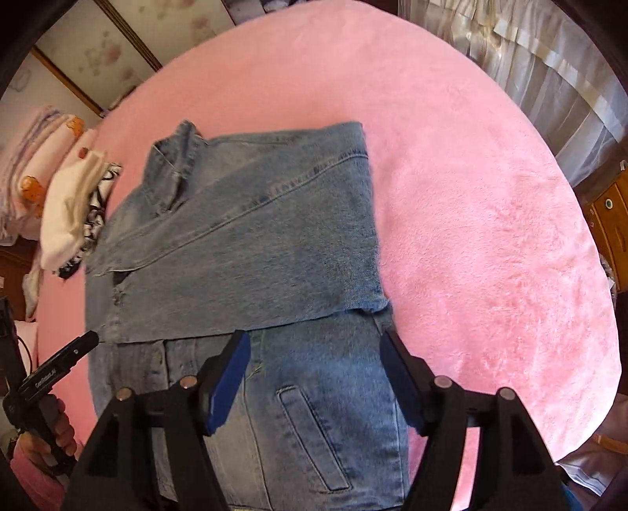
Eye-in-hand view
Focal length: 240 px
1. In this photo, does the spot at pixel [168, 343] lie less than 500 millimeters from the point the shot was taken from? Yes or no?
Yes.
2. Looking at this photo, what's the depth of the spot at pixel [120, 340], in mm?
Approximately 275 millimeters.
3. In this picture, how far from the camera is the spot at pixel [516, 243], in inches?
Approximately 7.3 inches.
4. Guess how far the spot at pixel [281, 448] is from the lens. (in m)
Approximately 0.190 meters.
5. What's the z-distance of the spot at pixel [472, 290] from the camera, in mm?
Approximately 191 millimeters.
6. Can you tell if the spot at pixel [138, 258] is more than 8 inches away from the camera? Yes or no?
Yes.
